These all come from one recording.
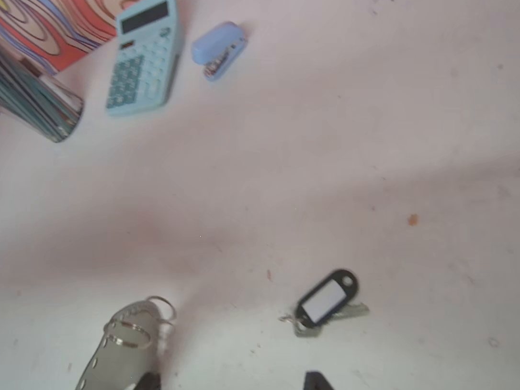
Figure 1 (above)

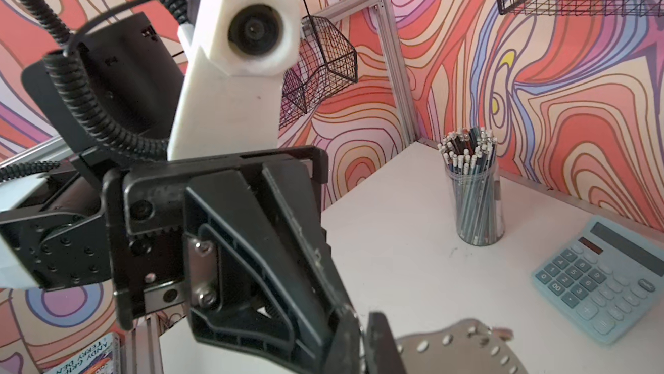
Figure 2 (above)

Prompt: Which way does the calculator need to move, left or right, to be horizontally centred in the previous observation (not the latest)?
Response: right

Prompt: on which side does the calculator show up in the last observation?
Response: right

